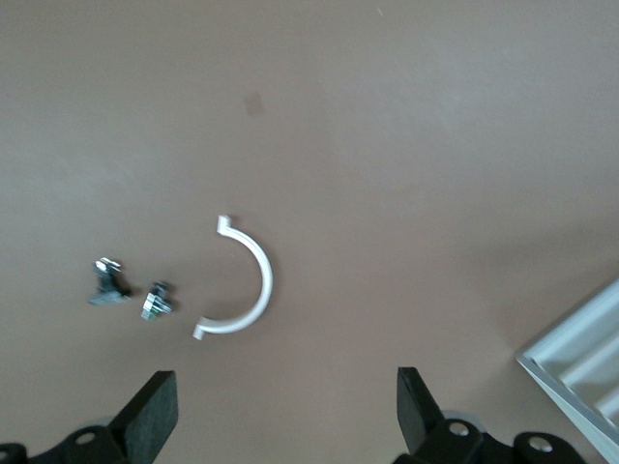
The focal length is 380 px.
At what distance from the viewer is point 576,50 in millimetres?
518

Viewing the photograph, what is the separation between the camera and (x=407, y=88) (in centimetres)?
52.9

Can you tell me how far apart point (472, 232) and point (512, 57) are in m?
0.252

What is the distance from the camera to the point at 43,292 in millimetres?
582

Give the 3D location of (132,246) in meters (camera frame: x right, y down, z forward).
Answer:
(-0.274, 0.015, 0.569)

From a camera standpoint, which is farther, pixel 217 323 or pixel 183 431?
pixel 183 431

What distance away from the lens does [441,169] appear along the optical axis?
0.547m

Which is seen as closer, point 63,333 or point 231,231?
point 231,231

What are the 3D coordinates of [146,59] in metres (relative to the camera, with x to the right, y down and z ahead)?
(-0.234, -0.250, 0.524)

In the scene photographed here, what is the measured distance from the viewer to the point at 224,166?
1.802 ft

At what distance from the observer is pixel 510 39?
0.516m

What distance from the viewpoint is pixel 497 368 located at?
599 mm

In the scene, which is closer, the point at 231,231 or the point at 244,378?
the point at 231,231

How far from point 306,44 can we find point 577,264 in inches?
20.50

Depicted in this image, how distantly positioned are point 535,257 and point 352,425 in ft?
1.300

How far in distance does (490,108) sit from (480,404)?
466mm

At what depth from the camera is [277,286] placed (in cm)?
57.9
